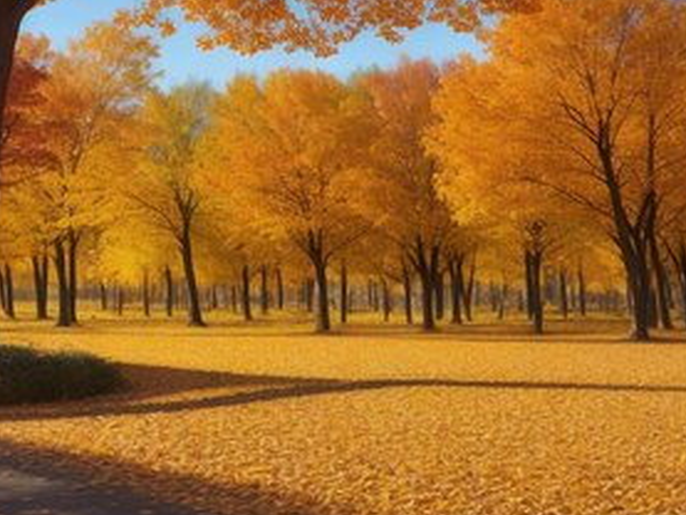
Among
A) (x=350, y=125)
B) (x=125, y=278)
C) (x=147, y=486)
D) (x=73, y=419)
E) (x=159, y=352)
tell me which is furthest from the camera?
(x=125, y=278)

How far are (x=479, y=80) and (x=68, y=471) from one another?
1891 centimetres

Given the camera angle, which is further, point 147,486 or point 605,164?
point 605,164

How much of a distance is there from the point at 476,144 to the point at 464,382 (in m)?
10.9

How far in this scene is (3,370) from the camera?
520 inches

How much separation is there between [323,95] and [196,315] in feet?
42.9

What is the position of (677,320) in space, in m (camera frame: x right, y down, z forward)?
(16.73, 3.20, 45.61)

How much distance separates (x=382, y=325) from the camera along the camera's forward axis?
1721 inches

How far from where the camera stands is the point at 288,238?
3585 cm

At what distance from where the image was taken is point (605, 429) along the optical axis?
32.8 ft

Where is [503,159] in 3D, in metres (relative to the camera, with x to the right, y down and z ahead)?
(4.30, -2.61, 24.73)

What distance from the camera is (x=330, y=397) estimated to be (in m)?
13.4

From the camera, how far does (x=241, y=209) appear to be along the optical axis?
33.9 metres

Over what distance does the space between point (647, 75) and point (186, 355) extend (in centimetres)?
1373

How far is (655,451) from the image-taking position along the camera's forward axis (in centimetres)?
863

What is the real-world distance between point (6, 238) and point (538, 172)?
27668 millimetres

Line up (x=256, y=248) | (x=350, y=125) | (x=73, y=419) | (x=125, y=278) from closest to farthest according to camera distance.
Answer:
1. (x=73, y=419)
2. (x=350, y=125)
3. (x=256, y=248)
4. (x=125, y=278)

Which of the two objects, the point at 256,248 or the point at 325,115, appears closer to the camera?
the point at 325,115

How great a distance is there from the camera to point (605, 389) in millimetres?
13822

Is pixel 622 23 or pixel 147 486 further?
pixel 622 23

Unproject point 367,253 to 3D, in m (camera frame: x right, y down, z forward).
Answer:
(1.10, -0.17, 39.72)

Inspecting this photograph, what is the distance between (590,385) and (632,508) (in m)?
8.32

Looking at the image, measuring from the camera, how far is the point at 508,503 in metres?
6.75
